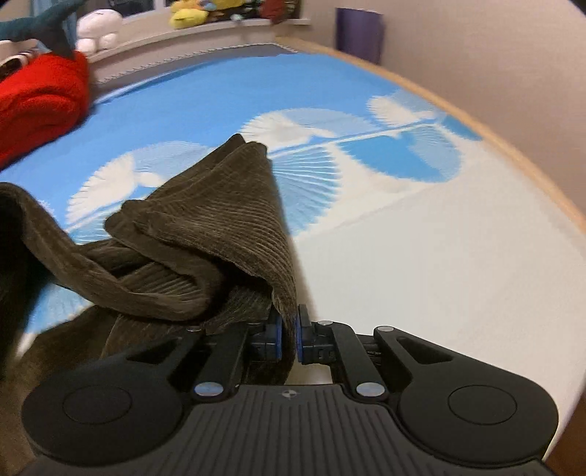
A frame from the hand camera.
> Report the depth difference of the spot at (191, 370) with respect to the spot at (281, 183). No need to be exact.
-0.30 meters
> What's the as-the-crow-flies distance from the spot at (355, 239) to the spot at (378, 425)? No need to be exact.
0.28 meters
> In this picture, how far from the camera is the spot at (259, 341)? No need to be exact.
0.09 meters
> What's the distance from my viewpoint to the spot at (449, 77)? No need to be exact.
0.77 meters
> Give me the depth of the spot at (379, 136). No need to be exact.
0.47 meters
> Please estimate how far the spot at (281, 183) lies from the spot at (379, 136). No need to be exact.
0.24 meters
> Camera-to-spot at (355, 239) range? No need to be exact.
0.31 meters
